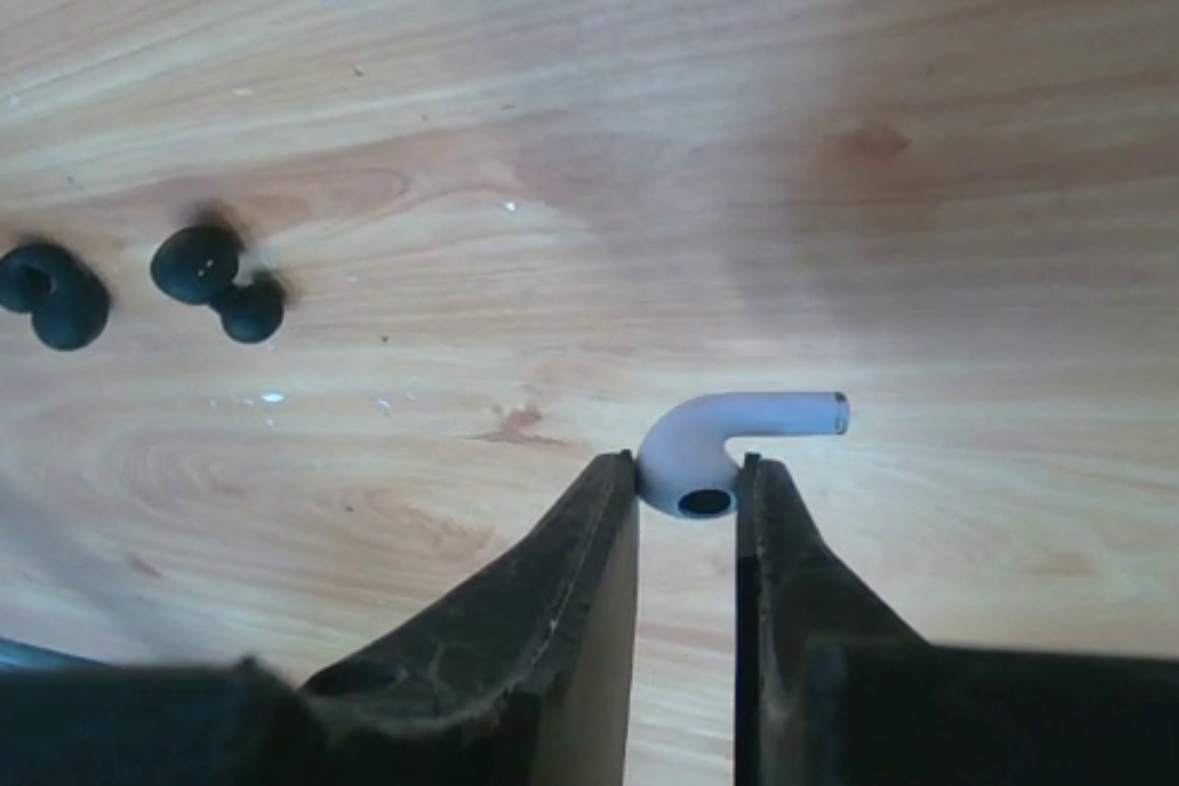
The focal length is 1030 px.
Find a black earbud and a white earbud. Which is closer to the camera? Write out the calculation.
Black earbud: pixel (46, 287), depth ≈ 23.7 cm
White earbud: pixel (686, 467), depth ≈ 14.1 cm
Compare the depths: 14.1 < 23.7
Answer: white earbud
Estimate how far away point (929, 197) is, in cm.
13.5
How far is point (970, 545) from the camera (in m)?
0.186
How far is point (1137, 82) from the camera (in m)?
0.114
